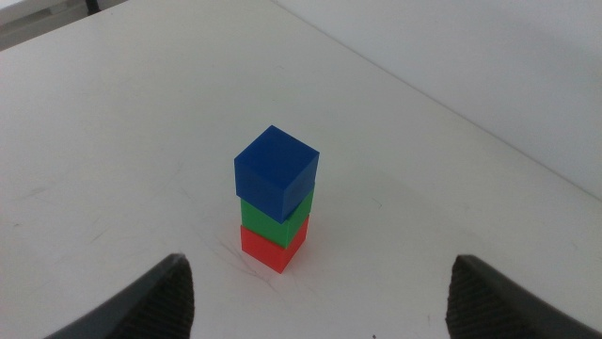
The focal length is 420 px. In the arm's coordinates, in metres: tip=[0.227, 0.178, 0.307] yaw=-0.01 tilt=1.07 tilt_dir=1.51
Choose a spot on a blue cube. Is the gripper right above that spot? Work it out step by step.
Blue cube: pixel (275, 171)
Where the gripper would land: below the picture
Error right in the picture ≈ -0.014 m
Error up in the picture ≈ 0.167 m
Picture right, in the arm's axes = (cos(yaw), sin(yaw)) = (cos(-0.01), sin(-0.01)) = (1.000, -0.010)
Picture up, in the arm's axes = (-sin(yaw), cos(yaw)) = (0.010, 1.000)
Move = error right * picture right + error up * picture up = -0.014 * (1.000, -0.010) + 0.167 * (0.010, 1.000) = (-0.012, 0.167) m
Target = tip + move = (0.227, 0.178) + (-0.012, 0.167) = (0.215, 0.345) m
Length of the move = sqrt((-0.012)^2 + 0.167^2) = 0.167 m
Lined up (within 0.02 m)? 0.167 >= 0.02, so no
